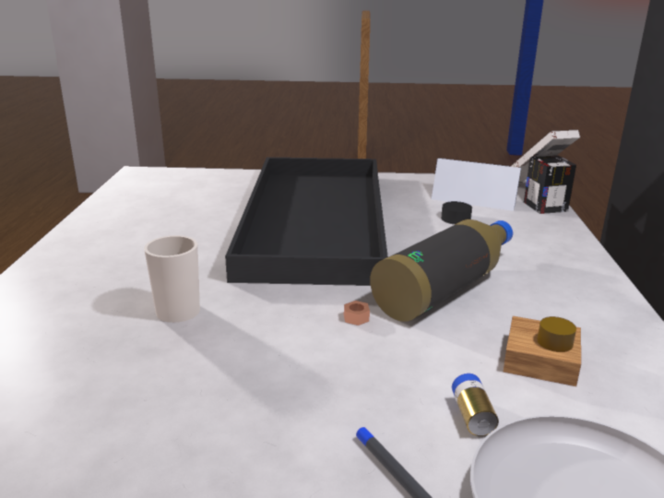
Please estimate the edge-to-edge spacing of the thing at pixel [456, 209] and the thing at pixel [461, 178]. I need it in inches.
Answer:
2
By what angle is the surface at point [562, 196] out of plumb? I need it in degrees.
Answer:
0
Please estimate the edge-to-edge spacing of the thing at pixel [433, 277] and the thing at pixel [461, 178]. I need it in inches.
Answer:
7
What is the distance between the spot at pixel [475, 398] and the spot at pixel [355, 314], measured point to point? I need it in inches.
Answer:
7
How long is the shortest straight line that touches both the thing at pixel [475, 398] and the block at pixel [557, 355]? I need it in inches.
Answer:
2
